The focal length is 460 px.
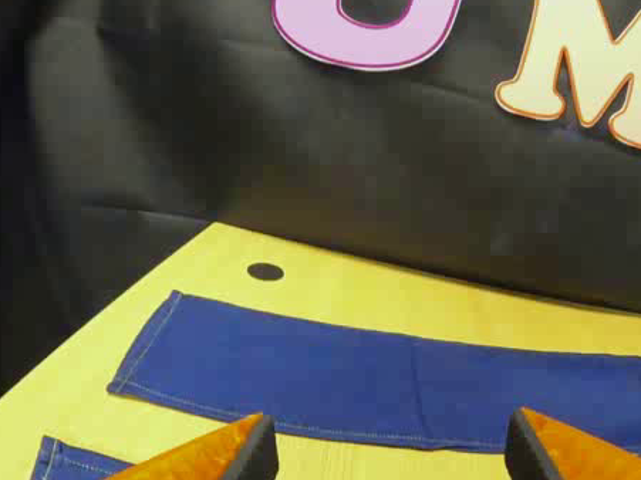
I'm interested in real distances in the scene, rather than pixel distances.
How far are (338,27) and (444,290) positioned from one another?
0.502 metres

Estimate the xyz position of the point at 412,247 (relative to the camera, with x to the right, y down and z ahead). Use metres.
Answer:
(0.156, 0.015, 0.758)

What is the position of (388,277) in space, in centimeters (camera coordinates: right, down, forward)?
(11.0, 7.0, 72.8)

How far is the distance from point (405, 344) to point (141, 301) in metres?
0.314

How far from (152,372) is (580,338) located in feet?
1.991

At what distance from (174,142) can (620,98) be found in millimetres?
752

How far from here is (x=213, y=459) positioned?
11.1 cm

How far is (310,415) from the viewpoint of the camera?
1.227 ft

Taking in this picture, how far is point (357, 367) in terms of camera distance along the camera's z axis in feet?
1.500

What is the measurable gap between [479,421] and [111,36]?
2.688ft

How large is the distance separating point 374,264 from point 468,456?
1.521ft

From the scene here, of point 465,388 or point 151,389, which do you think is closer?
point 151,389

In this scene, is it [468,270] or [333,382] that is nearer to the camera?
[333,382]

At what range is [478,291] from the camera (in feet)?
2.422

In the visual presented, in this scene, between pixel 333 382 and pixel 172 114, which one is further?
pixel 172 114

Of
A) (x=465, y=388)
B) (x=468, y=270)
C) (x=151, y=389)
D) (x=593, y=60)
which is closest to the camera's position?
(x=151, y=389)

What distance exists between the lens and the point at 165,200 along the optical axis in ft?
2.468

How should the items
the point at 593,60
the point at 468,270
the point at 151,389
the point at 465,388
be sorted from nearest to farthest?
the point at 151,389, the point at 465,388, the point at 593,60, the point at 468,270

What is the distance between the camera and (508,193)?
0.686 meters

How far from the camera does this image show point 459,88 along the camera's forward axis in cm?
62.9

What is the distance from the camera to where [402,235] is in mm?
751

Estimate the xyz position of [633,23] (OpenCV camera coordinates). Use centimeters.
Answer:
(50.5, -41.9, 54.4)

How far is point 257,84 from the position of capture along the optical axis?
26.30 inches
